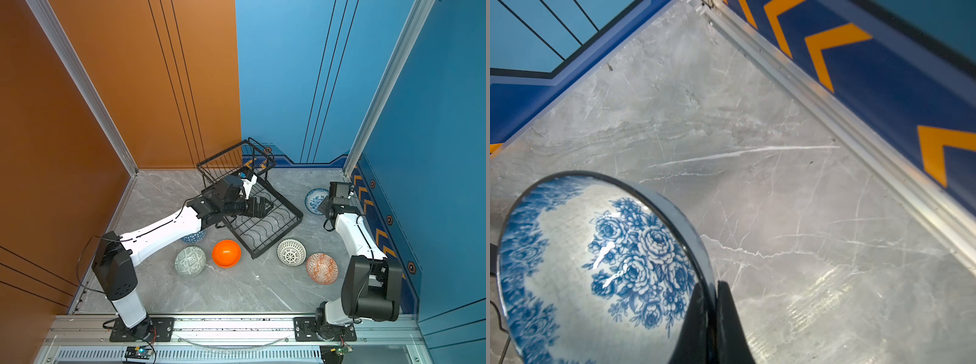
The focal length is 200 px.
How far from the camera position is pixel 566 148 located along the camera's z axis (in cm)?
28.6

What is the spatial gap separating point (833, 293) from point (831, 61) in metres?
0.25

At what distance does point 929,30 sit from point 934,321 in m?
0.23

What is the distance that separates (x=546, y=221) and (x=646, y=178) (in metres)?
0.16

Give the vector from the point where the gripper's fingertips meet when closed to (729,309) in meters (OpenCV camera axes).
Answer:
(0.010, -0.004, -0.019)

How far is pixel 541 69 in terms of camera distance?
0.969 ft

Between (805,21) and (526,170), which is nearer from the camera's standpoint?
(805,21)

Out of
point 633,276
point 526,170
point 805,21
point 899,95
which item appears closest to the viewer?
point 633,276

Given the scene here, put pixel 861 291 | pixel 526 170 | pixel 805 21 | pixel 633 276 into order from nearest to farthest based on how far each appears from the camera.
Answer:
pixel 633 276
pixel 861 291
pixel 805 21
pixel 526 170

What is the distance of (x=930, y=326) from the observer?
0.658 ft

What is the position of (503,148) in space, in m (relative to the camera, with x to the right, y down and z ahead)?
(-0.402, -0.055, 0.315)

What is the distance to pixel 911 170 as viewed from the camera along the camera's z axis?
0.27 meters

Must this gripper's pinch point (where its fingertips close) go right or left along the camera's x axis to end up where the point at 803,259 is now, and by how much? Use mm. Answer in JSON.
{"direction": "right", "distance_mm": 82}

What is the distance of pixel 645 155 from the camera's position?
0.27 metres

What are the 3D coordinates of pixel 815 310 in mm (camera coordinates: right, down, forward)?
(78, 116, 210)

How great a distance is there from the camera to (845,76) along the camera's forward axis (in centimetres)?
26.9

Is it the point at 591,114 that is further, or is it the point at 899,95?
the point at 591,114

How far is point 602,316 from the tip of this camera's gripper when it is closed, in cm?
8.4

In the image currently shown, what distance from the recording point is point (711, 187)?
248 mm

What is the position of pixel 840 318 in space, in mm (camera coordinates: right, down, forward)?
(99, 119, 207)

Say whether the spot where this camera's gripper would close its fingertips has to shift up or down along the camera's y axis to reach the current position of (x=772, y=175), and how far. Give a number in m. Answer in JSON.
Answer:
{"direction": "up", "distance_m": 0.055}

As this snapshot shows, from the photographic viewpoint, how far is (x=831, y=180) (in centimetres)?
23.5

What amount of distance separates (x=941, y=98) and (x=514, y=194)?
53.5 centimetres

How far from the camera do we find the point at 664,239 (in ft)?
0.41

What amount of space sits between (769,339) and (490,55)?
0.49m

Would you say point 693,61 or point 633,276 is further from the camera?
point 693,61

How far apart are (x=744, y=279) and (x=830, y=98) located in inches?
10.26
